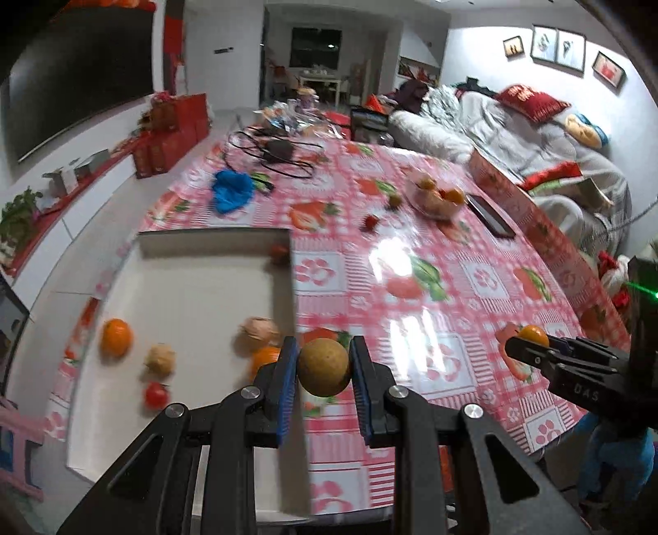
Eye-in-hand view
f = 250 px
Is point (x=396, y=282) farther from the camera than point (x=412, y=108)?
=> No.
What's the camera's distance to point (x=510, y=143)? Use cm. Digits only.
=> 130.5
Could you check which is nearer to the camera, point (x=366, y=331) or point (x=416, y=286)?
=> point (x=366, y=331)
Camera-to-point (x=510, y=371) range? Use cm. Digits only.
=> 21.7
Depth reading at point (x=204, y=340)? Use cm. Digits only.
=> 21.5
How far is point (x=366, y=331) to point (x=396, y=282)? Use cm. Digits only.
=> 8.4
